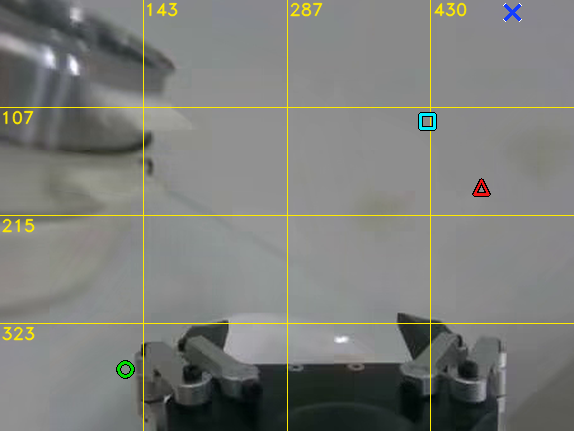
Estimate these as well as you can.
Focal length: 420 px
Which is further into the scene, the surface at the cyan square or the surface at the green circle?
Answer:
surface at the cyan square
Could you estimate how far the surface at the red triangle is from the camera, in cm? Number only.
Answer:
56.0
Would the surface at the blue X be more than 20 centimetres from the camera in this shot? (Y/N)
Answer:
Y
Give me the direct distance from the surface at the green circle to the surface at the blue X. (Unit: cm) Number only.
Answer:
58.8
